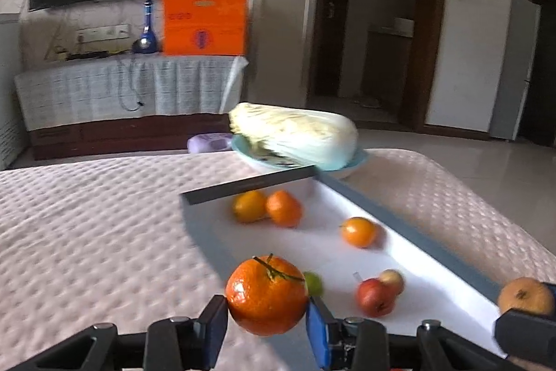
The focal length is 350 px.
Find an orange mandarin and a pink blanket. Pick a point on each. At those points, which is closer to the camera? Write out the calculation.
Orange mandarin: pixel (267, 294), depth ≈ 14.4 cm
Pink blanket: pixel (51, 233), depth ≈ 33.1 cm
Compare the depths: 14.4 < 33.1
Answer: orange mandarin
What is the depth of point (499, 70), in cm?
230.6
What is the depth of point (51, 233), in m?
0.33
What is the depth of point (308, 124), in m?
0.47
